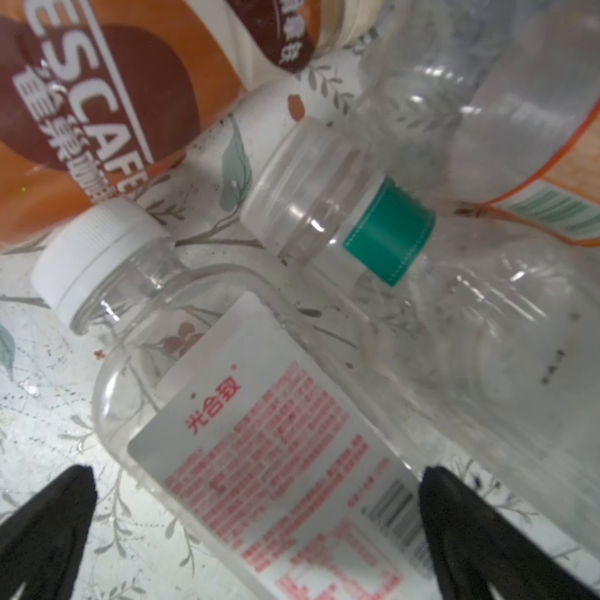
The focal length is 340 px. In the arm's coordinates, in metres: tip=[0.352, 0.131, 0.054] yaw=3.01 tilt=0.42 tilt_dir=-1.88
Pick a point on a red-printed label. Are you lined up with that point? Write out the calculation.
Red-printed label: at (265, 441)
Going straight down, the gripper lands at: (255, 484)
Error right in the image ≈ 0.002 m
Error up in the image ≈ 0.015 m
Image right, in the arm's axes = (cos(yaw), sin(yaw)) = (cos(3.01), sin(3.01)) = (-0.991, 0.131)
Image up, in the arm's axes = (-sin(yaw), cos(yaw)) = (-0.131, -0.991)
Move = error right × image right + error up × image up = 0.002 × (-0.991, 0.131) + 0.015 × (-0.131, -0.991) = (-0.004, -0.015) m
New position = tip + move = (0.352, 0.131) + (-0.004, -0.015) = (0.348, 0.116) m
Distance to move = √((-0.004)² + (-0.015)²) = 0.016 m
Lined up (within 0.02 m)? 0.016 < 0.02, so yes
